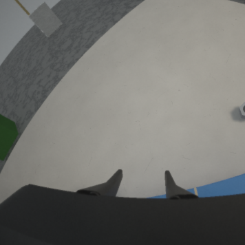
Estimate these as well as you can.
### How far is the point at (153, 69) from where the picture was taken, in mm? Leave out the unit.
233

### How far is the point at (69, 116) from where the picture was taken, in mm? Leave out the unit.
274

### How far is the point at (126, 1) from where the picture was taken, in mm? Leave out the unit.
1738

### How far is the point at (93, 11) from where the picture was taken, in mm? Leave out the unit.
1985

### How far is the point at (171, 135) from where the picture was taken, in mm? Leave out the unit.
182

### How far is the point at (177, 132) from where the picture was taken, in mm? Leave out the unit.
181

